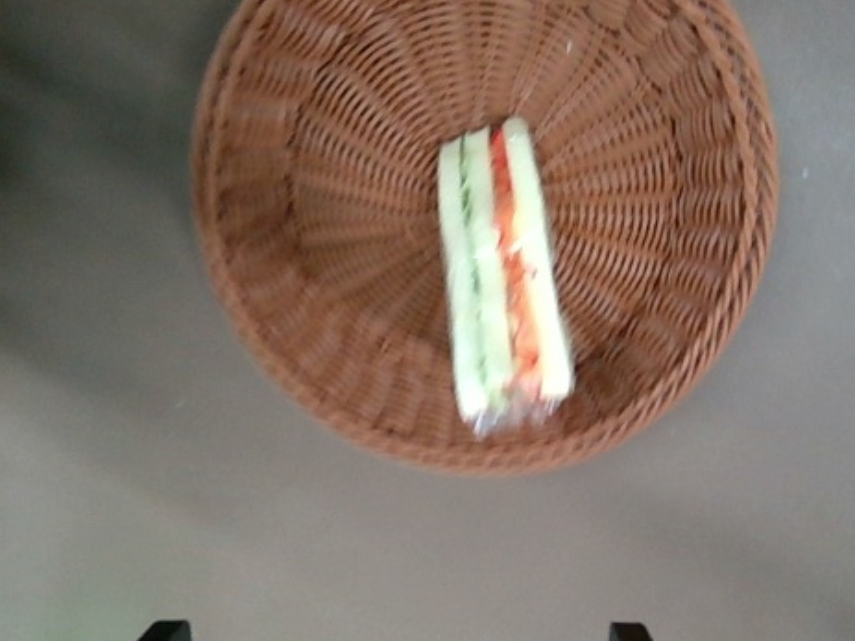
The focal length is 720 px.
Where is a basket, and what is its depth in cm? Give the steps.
Position in the image: (290, 115)
Opposite edges: (196, 211), (774, 211)
Apparent size = 774 − 196 = 578 px
Actual size ≈ 29.4 cm
Distance = focal length × actual size ÷ apparent size = 720 × 29.4 ÷ 578 = 36.6 cm
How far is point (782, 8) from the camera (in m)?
0.353
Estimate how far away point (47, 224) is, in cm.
44.1
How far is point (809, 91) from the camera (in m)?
0.367
